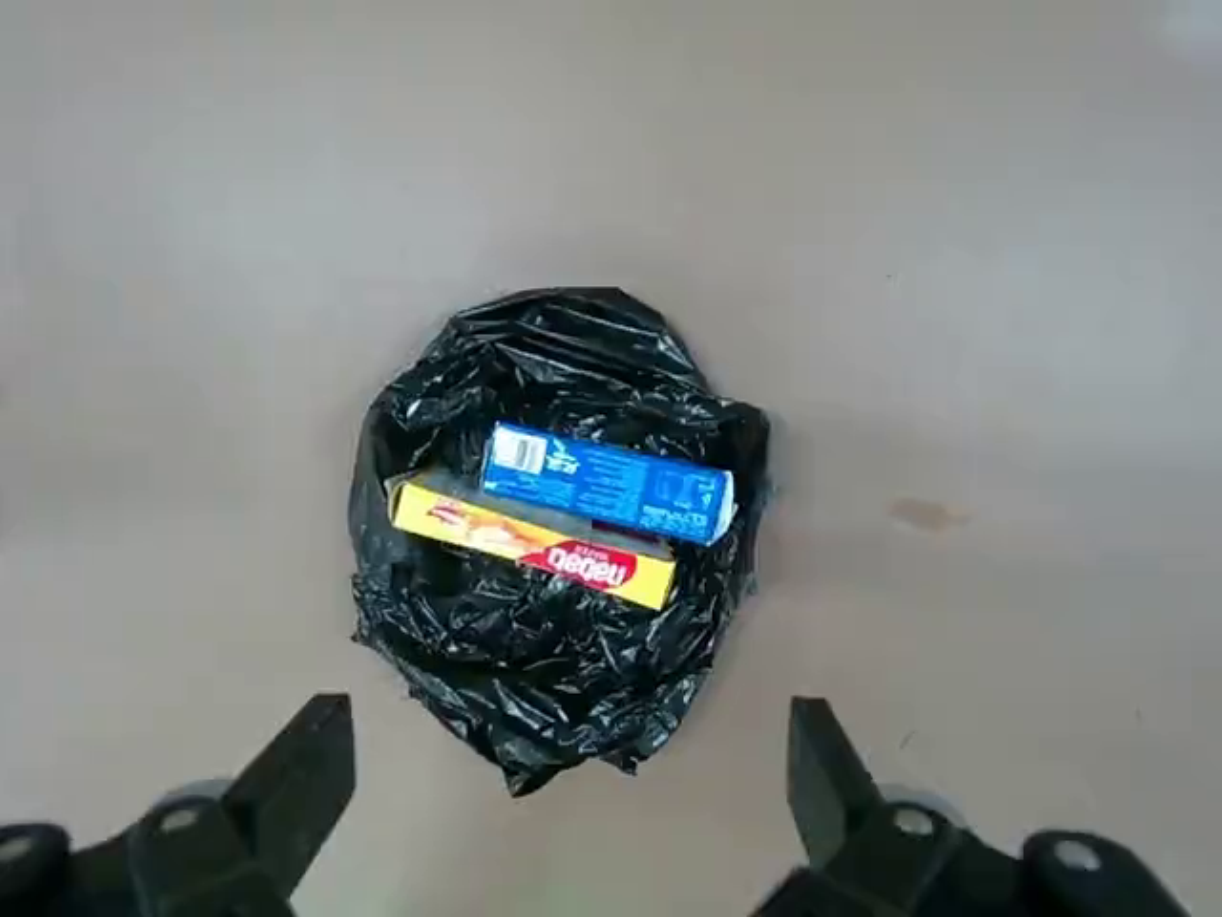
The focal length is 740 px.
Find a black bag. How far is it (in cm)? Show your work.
Position in the image: (545, 669)
Edges: (399, 377), (708, 670)
Apparent size = √((708 - 399)² + (670 - 377)²) = 426 px
Physical size ≈ 32.9 cm
Distance = focal length · physical size / apparent size = 740 · 32.9 / 426 = 57.2 cm
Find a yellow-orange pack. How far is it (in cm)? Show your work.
Position in the image: (621, 564)
Edges: (389, 490), (671, 579)
Apparent size = √((671 - 389)² + (579 - 490)²) = 296 px
Physical size ≈ 20.9 cm
Distance = focal length · physical size / apparent size = 740 · 20.9 / 296 = 52.2 cm
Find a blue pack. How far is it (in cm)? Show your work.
Position in the image: (673, 497)
Edges: (485, 456), (731, 511)
Apparent size = √((731 - 485)² + (511 - 456)²) = 252 px
Physical size ≈ 18.5 cm
Distance = focal length · physical size / apparent size = 740 · 18.5 / 252 = 54.3 cm
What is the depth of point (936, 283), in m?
0.577
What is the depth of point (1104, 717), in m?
0.647
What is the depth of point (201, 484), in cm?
60.8
